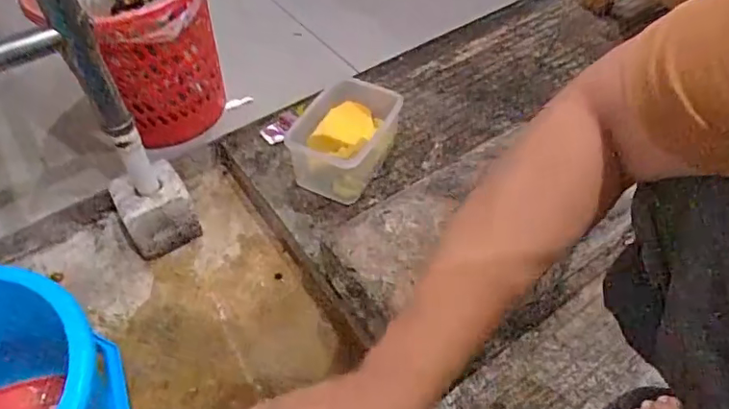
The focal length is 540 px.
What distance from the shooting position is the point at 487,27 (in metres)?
1.116

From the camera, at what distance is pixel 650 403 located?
0.589 metres

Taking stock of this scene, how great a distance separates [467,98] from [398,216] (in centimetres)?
39.2

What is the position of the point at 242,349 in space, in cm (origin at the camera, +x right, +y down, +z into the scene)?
(-17.4, 20.8, 77.2)

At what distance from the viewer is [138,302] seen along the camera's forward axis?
81.2 cm

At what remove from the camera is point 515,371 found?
2.114 feet

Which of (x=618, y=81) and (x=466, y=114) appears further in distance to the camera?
(x=466, y=114)

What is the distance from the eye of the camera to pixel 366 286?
612 mm

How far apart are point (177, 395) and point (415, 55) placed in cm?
74.3

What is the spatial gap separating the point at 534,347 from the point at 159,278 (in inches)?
21.74

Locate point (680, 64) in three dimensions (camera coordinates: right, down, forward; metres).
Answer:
(0.172, -0.076, 0.294)

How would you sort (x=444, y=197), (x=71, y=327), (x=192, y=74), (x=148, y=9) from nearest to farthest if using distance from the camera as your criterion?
1. (x=71, y=327)
2. (x=444, y=197)
3. (x=148, y=9)
4. (x=192, y=74)

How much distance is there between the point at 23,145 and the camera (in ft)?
3.100

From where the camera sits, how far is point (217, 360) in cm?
75.8

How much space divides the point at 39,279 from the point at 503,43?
0.910m

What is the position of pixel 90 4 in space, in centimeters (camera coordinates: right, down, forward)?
(-37.6, -27.5, 74.0)

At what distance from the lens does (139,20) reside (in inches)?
29.64

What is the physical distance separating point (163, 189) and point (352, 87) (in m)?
0.334

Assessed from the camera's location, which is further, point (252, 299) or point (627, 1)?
point (627, 1)

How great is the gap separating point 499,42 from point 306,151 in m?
0.535

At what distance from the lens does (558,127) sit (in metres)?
0.339

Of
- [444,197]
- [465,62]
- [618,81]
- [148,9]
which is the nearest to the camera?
[618,81]
